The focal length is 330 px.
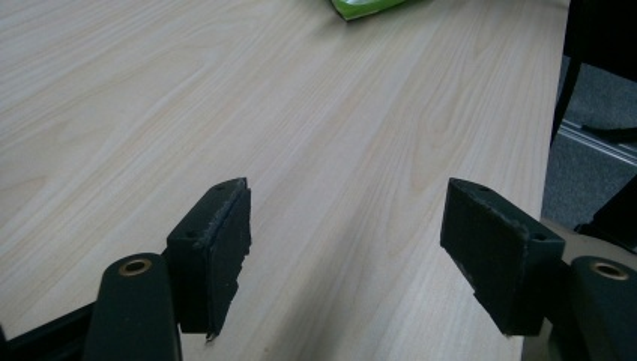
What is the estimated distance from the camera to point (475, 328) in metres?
0.146

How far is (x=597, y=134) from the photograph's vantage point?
1.180 meters

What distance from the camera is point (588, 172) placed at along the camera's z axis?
108.7cm

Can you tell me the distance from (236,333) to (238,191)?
0.075 m

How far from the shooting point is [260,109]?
205 millimetres

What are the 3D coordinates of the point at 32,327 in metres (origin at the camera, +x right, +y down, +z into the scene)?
(-0.113, 0.058, 0.128)

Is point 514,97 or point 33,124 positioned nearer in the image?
point 33,124

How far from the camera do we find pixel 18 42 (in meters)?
0.212

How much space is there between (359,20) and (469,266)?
0.795 ft

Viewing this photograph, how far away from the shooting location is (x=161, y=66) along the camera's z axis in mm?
215

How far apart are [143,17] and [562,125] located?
1.409 m

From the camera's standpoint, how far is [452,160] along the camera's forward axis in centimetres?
20.0

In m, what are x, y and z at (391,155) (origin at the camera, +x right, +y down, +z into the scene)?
(0.044, -0.015, 0.196)

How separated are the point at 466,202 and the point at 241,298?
0.102 meters

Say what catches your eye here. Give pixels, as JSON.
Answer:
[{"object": "corn bag", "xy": [368, 6]}]

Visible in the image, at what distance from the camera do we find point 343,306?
146 mm

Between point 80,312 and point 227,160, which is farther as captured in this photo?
point 227,160

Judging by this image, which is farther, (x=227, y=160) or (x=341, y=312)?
(x=227, y=160)
